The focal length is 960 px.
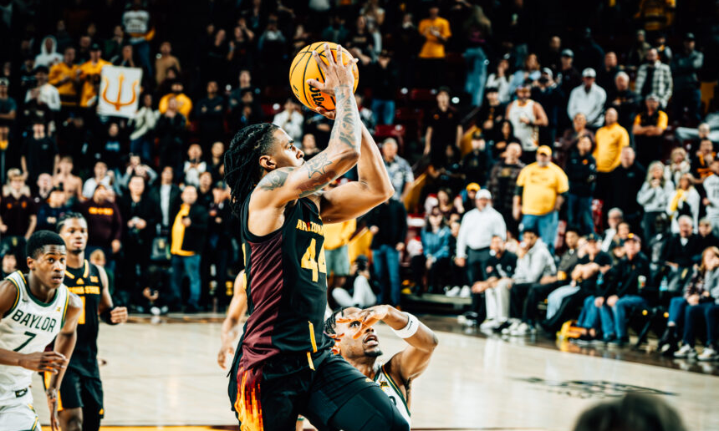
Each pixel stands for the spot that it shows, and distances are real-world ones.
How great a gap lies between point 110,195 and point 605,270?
7752 mm

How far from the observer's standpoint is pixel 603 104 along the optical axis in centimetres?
1712

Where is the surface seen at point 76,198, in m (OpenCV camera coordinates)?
(-4.64, -0.28, 15.74)

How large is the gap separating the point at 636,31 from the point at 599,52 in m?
1.55

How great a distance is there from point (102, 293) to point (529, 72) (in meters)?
13.0

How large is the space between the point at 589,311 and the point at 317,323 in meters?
10.9

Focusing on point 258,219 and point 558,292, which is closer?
point 258,219

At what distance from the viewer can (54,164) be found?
664 inches

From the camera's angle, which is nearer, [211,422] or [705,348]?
[211,422]

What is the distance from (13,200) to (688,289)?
405 inches

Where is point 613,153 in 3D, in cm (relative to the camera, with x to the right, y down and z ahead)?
(421, -103, 1606)

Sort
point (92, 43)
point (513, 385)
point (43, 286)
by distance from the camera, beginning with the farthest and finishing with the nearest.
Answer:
point (92, 43)
point (513, 385)
point (43, 286)

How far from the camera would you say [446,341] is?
13.8 m

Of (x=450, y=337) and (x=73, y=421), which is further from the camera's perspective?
(x=450, y=337)

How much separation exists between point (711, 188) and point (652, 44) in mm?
5598

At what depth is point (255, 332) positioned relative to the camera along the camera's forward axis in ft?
12.8

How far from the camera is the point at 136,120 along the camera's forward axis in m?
18.0

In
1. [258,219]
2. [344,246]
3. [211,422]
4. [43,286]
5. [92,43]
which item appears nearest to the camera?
[258,219]

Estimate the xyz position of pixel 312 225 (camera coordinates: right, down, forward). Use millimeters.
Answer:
(-197, 40, 4017)

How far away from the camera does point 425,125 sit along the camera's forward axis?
2060cm

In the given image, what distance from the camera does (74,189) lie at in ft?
51.8

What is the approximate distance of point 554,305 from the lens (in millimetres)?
14814

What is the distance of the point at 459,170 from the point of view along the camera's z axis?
18.2 metres
